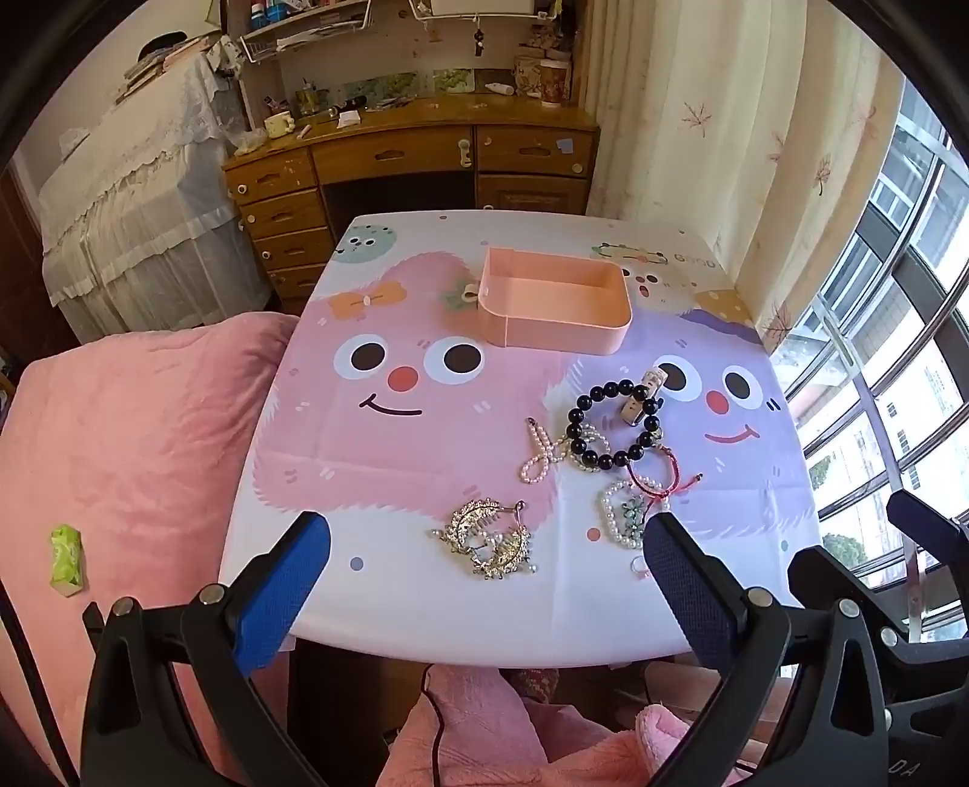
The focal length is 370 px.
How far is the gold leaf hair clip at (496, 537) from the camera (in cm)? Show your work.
Real size ~ 7.3 cm
Edge pixels: (447, 545), (529, 532)
Size in the image = sqrt((529 - 447)**2 + (545 - 532)**2) = 83 px
Distance = focal length * real size / size in the image = 370 * 7.3 / 83 = 32.5 cm
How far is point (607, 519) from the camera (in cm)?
32.2
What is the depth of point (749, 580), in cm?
27.6
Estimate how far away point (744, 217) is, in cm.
42.1
